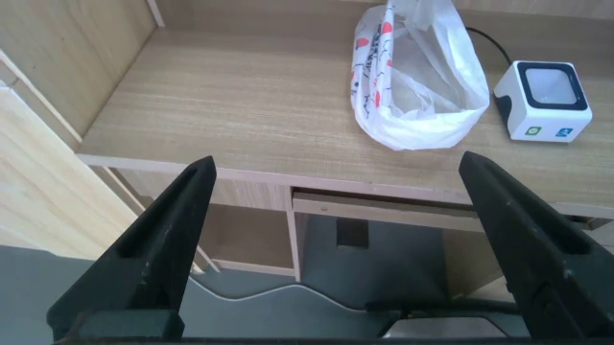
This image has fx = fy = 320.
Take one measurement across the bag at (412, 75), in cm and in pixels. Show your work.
Physical size ≈ 18.8 cm
Edge pixels: (351, 75), (484, 75)
Size in pixels = 484 - 351 = 133 px
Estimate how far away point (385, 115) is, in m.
0.418
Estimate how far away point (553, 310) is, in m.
0.078
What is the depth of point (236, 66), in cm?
56.9
